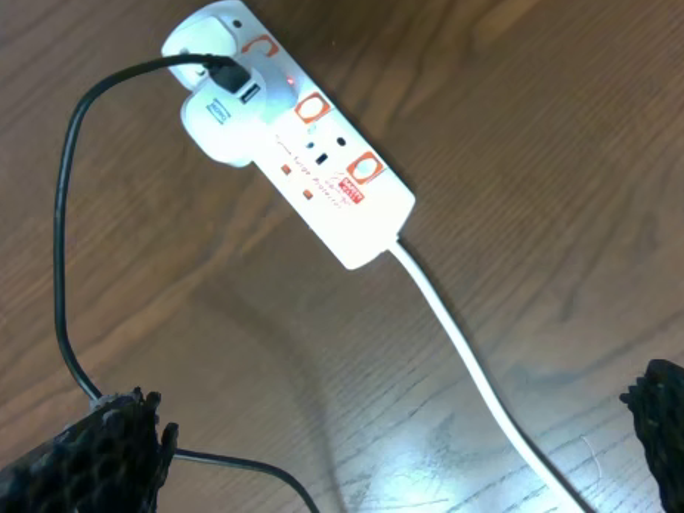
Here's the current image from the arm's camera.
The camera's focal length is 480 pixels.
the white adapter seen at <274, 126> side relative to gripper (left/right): Left
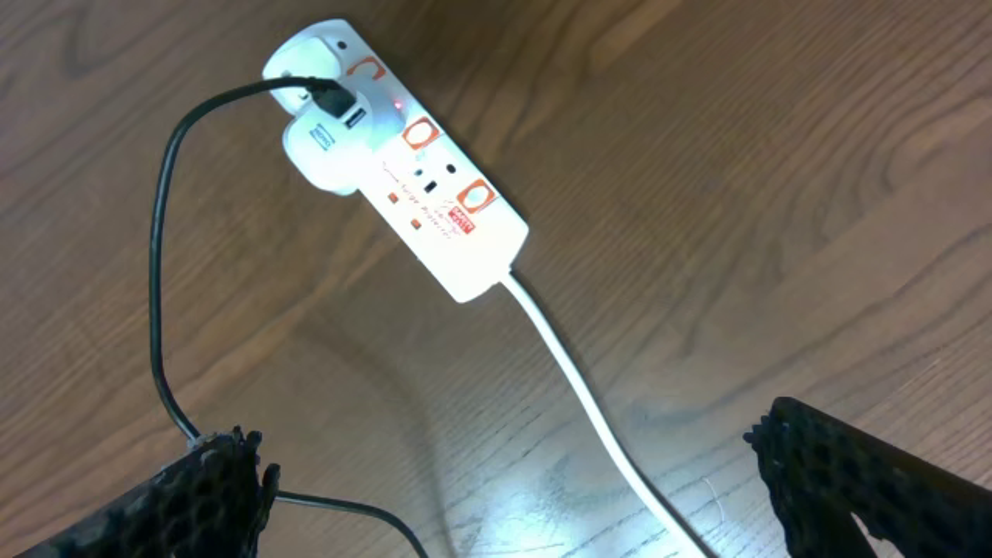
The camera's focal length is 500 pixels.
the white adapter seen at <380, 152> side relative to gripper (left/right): Left
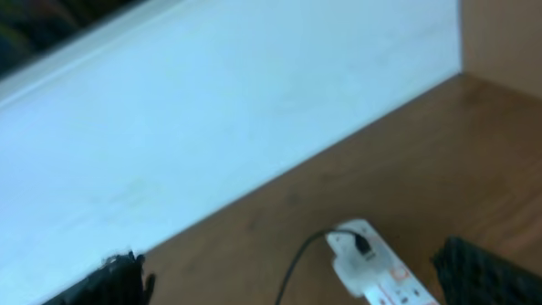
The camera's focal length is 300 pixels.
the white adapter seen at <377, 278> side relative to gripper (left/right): Right
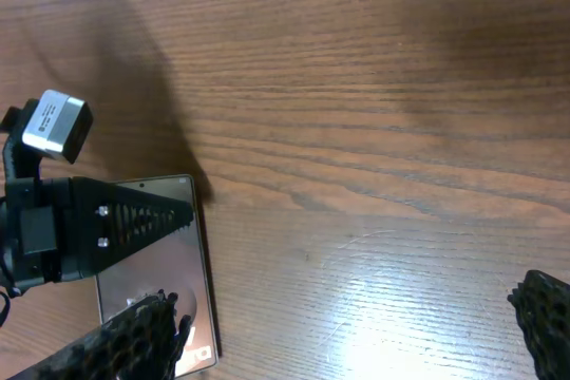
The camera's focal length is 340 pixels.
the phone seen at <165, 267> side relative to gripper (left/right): Left
